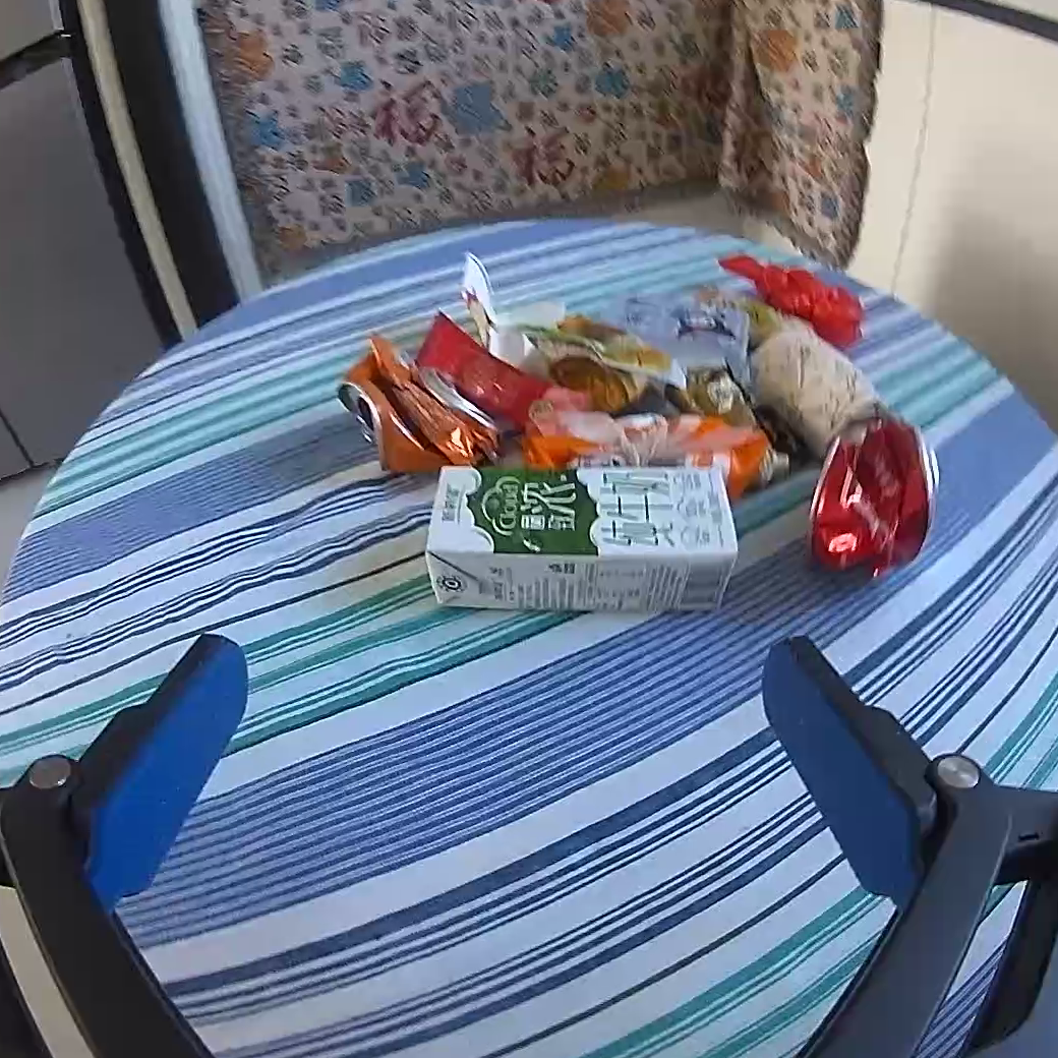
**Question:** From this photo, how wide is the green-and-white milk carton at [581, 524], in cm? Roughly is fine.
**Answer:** For the green-and-white milk carton at [581, 524], the width is 6 cm.

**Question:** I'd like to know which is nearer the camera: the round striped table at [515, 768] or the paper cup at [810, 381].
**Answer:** Weighing the round striped table at [515, 768] against the paper cup at [810, 381] for camera distance, the nearer is the round striped table.

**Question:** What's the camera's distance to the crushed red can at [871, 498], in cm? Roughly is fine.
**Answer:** From the lens, the crushed red can at [871, 498] is about 22 cm away.

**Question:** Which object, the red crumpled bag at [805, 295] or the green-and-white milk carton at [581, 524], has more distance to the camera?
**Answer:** Of the red crumpled bag at [805, 295] and the green-and-white milk carton at [581, 524], the more remote from the camera is the red crumpled bag.

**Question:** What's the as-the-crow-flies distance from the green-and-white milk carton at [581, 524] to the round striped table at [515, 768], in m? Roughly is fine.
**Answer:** The vector from the green-and-white milk carton at [581, 524] to the round striped table at [515, 768] has a length of 0.10 m.

